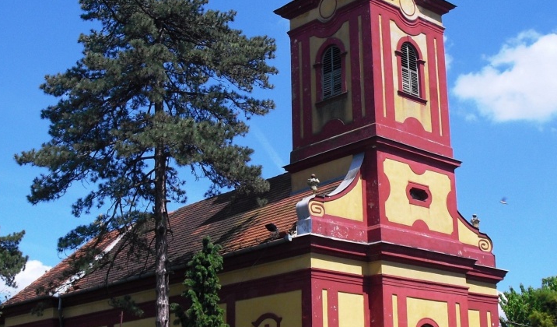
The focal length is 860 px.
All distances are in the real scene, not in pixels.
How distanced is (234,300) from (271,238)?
216 centimetres

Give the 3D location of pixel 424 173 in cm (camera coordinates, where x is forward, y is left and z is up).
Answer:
(2492, -419, -28)

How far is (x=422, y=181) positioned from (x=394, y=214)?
1.67 m

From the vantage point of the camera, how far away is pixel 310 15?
88.2 ft

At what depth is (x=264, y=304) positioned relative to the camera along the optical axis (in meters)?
22.5

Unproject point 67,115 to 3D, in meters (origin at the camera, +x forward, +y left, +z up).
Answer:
(23.00, 5.72, 1.29)

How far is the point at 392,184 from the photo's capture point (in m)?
23.9

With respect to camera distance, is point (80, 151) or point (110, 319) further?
point (110, 319)

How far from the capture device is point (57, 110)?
23834mm

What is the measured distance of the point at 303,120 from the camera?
86.3 feet

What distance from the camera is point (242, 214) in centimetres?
2674

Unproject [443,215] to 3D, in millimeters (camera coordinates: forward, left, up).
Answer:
(25137, -4777, -1493)

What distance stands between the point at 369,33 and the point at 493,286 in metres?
8.99

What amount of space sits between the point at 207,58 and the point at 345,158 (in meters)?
4.87

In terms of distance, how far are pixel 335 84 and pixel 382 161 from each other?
320 centimetres

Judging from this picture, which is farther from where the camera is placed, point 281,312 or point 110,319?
point 110,319

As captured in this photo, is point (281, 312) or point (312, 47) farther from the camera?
point (312, 47)

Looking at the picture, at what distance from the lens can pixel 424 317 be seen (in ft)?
76.2

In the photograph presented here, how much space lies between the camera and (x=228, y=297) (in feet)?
77.7

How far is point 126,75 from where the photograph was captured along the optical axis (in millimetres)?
22660

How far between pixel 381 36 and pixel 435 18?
294cm
